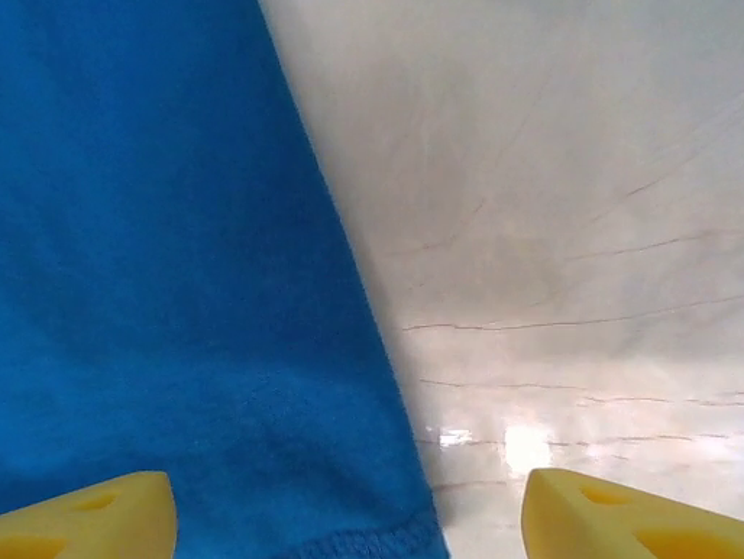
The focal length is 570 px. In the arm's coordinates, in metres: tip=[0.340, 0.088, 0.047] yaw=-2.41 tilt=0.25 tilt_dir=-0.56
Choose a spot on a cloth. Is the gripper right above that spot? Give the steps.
Cloth: pixel (120, 284)
Where the gripper would land: (355, 422)
Offset right in the picture ≈ -0.049 m
Offset up in the picture ≈ 0.029 m
Picture right, in the arm's axes = (cos(yaw), sin(yaw)) = (cos(-2.41), sin(-2.41)) = (-0.744, -0.668)
Picture up, in the arm's axes = (-sin(yaw), cos(yaw)) = (0.668, -0.744)
Move = offset right × picture right + offset up × picture up = -0.049 × (-0.744, -0.668) + 0.029 × (0.668, -0.744) = (0.056, 0.011) m
Goal = tip + move = (0.340, 0.088) + (0.056, 0.011) = (0.396, 0.099) m
Distance to move = √(0.056² + 0.011²) = 0.057 m
Lined up (within 0.02 m)? 0.057 ≥ 0.02, so no
